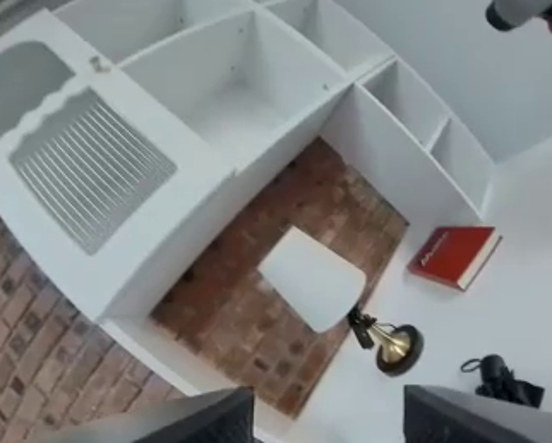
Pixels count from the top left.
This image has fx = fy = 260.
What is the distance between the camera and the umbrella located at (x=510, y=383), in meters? 0.205 meters
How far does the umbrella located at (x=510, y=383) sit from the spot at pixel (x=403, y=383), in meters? 0.267 meters
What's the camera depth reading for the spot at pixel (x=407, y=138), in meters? 0.611 meters
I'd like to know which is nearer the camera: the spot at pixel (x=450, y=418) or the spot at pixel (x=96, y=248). the spot at pixel (x=450, y=418)
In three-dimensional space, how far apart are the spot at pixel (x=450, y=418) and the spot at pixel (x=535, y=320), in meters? 0.452 meters
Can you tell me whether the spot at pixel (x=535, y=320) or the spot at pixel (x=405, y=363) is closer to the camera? the spot at pixel (x=535, y=320)
